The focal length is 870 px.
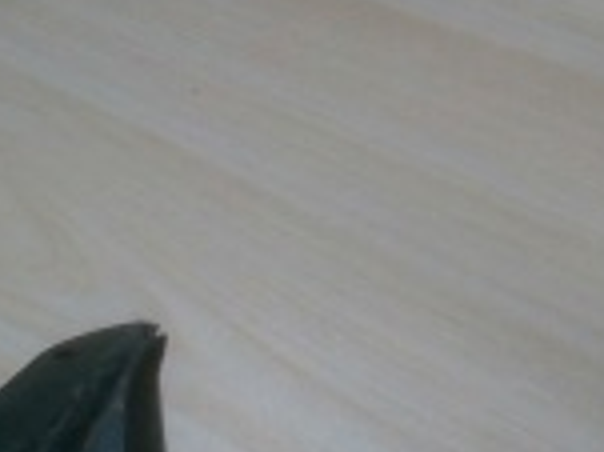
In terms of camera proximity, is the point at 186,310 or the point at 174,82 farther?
the point at 174,82

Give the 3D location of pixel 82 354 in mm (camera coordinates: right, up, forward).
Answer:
(-22, -13, 92)

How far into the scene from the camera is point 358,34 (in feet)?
0.869

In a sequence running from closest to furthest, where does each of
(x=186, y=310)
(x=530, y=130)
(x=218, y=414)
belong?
1. (x=218, y=414)
2. (x=186, y=310)
3. (x=530, y=130)

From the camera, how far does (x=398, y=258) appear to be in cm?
20.0

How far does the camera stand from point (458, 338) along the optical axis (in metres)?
0.181

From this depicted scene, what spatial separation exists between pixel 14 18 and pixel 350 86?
12.6 centimetres

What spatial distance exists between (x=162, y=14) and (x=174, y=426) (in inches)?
6.19

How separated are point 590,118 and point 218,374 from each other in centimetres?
11.5

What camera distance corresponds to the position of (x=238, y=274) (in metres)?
0.207

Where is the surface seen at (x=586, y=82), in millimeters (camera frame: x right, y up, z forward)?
(77, 39, 231)

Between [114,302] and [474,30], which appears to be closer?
[114,302]

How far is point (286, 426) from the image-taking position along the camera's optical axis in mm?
175

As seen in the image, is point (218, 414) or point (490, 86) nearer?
point (218, 414)

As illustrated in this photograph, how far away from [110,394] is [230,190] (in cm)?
14.4

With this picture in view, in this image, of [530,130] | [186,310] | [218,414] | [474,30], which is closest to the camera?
[218,414]

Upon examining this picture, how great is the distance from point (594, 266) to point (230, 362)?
0.272 feet

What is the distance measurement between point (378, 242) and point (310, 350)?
0.033m

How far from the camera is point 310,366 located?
0.604ft

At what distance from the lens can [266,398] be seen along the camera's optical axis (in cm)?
18.0

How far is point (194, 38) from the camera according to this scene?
279 mm

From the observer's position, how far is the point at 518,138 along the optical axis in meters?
0.221

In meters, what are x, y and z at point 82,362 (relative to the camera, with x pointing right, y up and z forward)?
(-0.022, -0.014, 0.090)
